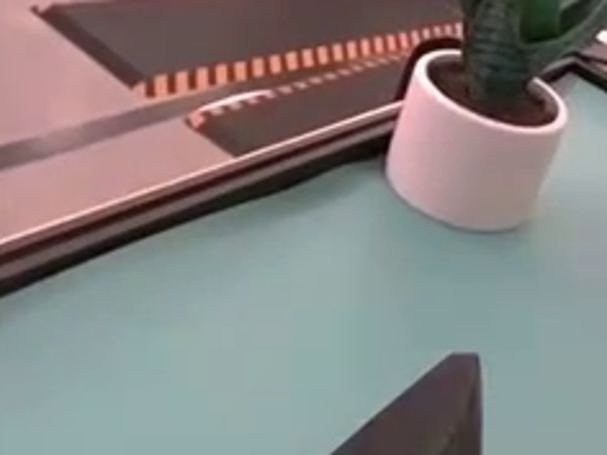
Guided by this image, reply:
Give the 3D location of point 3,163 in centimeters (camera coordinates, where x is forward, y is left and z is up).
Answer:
(190.5, 59.4, 13.1)

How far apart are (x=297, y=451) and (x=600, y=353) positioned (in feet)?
0.601

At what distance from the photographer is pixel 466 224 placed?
506mm

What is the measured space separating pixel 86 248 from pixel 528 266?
0.241 metres

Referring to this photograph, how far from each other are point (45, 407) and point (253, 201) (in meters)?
0.175

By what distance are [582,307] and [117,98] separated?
6.131ft

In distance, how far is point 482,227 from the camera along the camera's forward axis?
0.507 meters

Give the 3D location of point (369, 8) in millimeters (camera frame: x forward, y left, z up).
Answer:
(2947, -239, 762)

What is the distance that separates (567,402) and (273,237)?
178 millimetres

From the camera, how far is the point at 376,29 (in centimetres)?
284.0

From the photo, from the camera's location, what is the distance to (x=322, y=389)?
1.248 feet

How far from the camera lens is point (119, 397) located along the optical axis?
359 millimetres

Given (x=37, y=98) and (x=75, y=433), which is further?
(x=37, y=98)

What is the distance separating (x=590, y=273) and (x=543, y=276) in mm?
35

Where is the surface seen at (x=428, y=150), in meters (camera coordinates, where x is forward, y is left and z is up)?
(0.496, -0.075, 0.046)

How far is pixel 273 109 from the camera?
2259mm

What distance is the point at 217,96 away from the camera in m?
2.262

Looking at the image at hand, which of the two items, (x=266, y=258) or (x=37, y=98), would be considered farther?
(x=37, y=98)

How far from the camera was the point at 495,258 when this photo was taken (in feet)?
1.600

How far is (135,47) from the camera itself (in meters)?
2.396

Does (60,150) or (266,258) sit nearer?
(266,258)
